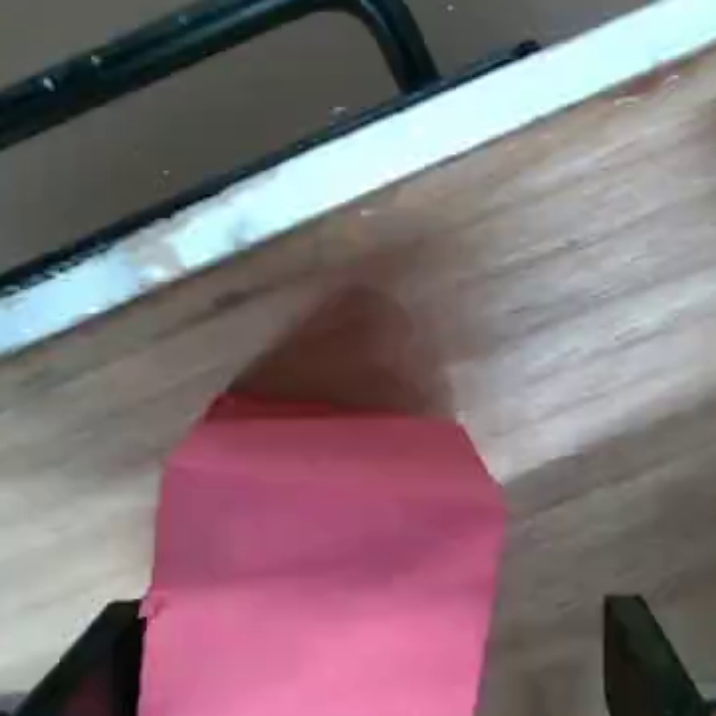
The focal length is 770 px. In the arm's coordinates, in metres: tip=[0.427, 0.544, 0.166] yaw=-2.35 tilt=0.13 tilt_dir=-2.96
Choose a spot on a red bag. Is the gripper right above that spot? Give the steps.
Red bag: at (298, 550)
Going straight down, the gripper lands at: (384, 601)
Offset right in the image ≈ -0.015 m
Offset up in the image ≈ 0.023 m
Image right, in the arm's axes = (cos(yaw), sin(yaw)) = (cos(-2.35), sin(-2.35)) = (-0.703, -0.711)
Image up, in the arm's axes = (-sin(yaw), cos(yaw)) = (0.711, -0.703)
Move = offset right * image right + offset up * image up = -0.015 * (-0.703, -0.711) + 0.023 * (0.711, -0.703) = (0.027, -0.006) m
Goal = tip + move = (0.427, 0.544) + (0.027, -0.006) = (0.454, 0.538) m
Distance to move = sqrt(0.027^2 + (-0.006)^2) = 0.028 m
Lined up (within 0.02 m)? 0.028 >= 0.02, so no
